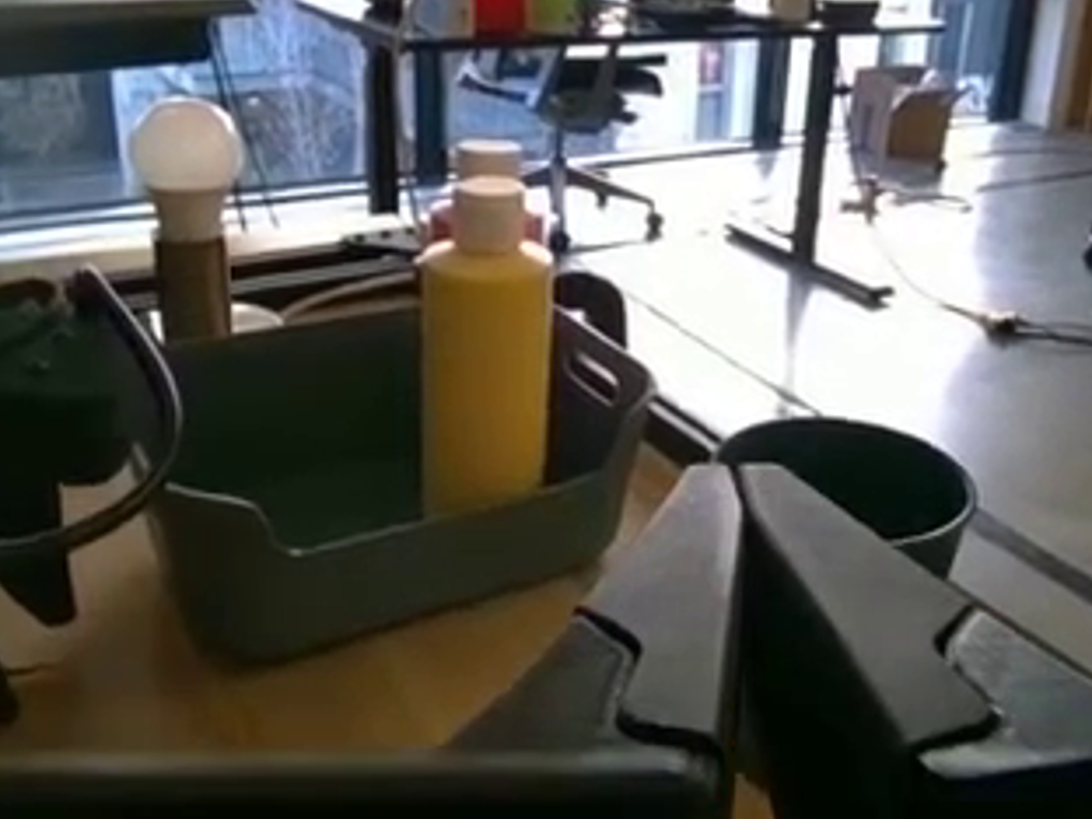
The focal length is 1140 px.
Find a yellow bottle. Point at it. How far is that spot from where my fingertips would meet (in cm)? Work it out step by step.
Where the fingertips would meet: at (756, 502), depth ≈ 10.9 cm
Yellow bottle: at (488, 274), depth ≈ 41.9 cm
Ahead = object depth - fingertip depth = 41.9 - 10.9 = 31.0 cm
Right of the fingertips ≈ -6.9 cm
Down from the fingertips ≈ -3.1 cm
Distance = sqrt(ahead^2 + right^2 + down^2) = sqrt(31.0^2 + (-6.9)^2 + (-3.1)^2) = 31.9 cm
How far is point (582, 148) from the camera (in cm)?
408.3
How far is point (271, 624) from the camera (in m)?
0.405
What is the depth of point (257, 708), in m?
0.395
